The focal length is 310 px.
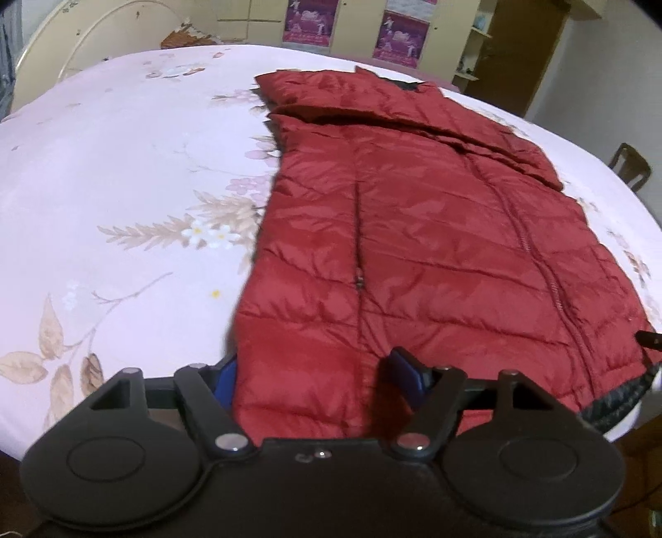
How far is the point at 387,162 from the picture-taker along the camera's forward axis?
0.830 feet

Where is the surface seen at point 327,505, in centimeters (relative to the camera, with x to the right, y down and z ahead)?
(0.0, 4.1, 4.5)

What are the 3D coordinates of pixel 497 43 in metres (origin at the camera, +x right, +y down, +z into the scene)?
(1.753, -2.394, 2.065)

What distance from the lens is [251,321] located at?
0.468 ft

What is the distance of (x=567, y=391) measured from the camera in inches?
5.28

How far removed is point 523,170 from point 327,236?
1.102 ft

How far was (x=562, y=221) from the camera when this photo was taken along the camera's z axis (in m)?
0.27

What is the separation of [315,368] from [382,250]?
0.09 m

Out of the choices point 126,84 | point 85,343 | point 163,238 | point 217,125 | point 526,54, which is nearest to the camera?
point 85,343

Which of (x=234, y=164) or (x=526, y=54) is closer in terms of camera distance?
(x=234, y=164)

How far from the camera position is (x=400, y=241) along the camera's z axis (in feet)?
0.64

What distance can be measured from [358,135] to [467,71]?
314.3 centimetres

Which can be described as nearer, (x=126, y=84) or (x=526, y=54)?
(x=126, y=84)

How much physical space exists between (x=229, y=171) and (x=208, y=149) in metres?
0.05

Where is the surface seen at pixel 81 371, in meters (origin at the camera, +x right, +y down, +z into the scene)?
(-0.121, 0.046, 0.111)

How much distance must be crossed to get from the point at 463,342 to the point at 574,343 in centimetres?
9.9

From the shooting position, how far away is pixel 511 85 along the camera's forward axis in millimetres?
2409

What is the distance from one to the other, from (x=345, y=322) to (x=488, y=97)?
141.47 inches

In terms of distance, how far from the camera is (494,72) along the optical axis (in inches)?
91.98

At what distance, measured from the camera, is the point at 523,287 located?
0.18m

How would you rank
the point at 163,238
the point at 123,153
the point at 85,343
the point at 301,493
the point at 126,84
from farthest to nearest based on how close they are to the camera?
the point at 126,84, the point at 123,153, the point at 163,238, the point at 85,343, the point at 301,493

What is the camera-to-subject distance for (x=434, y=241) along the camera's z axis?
0.20 meters

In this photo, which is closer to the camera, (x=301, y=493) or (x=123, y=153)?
(x=301, y=493)
